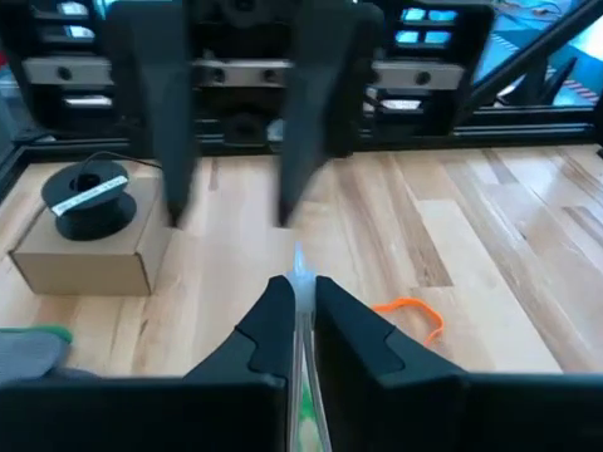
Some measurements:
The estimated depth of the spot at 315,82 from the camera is 12.8 centimeters.
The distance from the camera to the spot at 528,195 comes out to 46.2 centimeters.
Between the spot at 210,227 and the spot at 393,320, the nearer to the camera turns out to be the spot at 393,320.
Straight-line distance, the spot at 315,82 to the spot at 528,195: 41.2 centimeters.
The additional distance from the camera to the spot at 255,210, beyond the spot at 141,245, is 11.4 centimeters.
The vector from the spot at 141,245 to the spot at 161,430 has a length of 30.2 centimeters.
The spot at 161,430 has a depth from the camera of 3.3 centimeters.
